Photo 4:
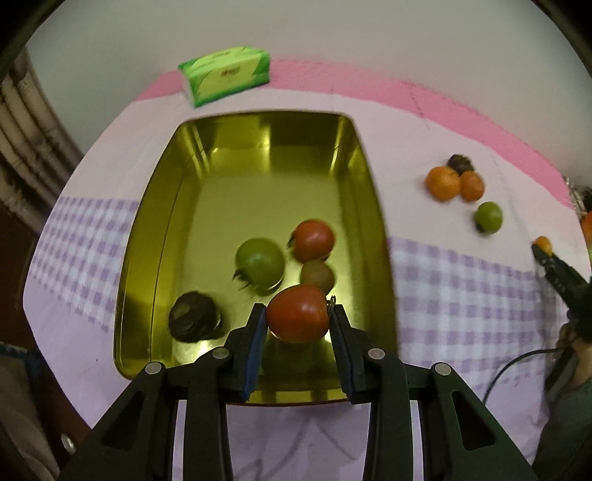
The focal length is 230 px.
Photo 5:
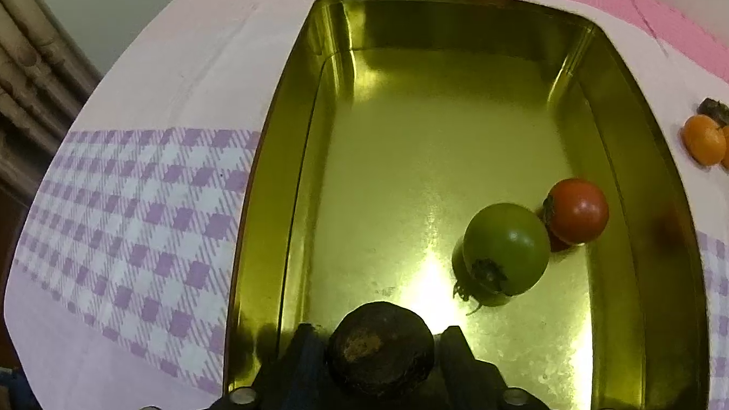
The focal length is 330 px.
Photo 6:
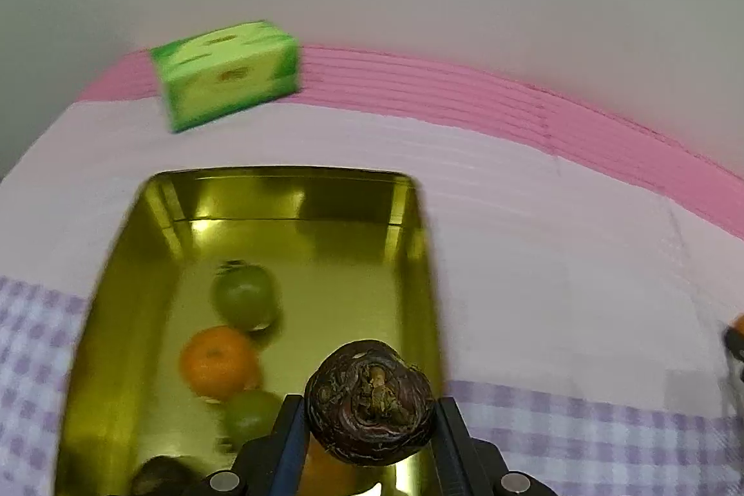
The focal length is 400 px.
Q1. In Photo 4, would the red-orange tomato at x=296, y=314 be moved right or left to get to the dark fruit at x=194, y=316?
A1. left

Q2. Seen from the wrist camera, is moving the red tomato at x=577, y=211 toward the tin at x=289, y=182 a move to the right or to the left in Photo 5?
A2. left

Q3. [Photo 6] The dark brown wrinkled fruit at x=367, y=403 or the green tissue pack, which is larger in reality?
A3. the green tissue pack

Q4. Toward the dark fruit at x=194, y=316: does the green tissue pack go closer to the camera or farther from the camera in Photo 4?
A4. closer

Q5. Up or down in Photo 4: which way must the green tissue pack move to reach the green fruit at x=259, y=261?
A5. down

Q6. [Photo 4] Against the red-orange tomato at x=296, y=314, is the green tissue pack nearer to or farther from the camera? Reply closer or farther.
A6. farther

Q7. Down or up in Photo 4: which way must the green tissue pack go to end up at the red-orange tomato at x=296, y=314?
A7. down

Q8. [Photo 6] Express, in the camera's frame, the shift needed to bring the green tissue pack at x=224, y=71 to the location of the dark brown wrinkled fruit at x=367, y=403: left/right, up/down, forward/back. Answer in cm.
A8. right 12.7 centimetres, down 23.2 centimetres and back 18.9 centimetres

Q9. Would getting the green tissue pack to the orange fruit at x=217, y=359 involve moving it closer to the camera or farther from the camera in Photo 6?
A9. closer

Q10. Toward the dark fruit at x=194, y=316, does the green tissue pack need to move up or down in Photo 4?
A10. down

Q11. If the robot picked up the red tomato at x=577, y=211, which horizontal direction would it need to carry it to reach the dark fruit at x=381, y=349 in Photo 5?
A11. left

